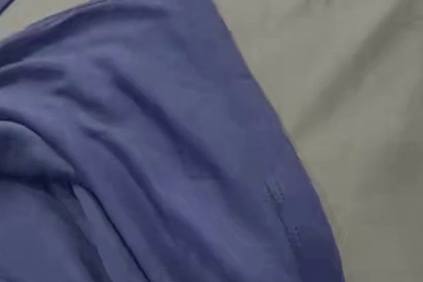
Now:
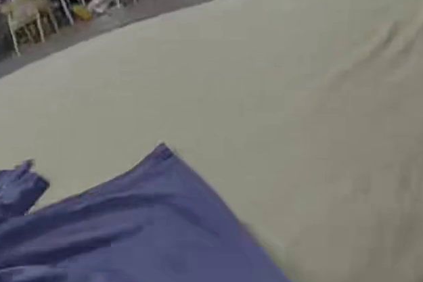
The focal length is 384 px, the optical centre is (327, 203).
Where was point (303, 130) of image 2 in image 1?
out of view
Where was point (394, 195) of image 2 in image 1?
out of view
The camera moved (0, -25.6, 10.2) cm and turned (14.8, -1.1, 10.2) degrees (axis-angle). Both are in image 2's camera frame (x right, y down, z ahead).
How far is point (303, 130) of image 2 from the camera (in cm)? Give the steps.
Same point in image 1: out of view, so can't triangulate
Depth: about 39.6 cm
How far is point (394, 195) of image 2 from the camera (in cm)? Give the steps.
Same point in image 1: out of view, so can't triangulate
Depth: about 31.2 cm
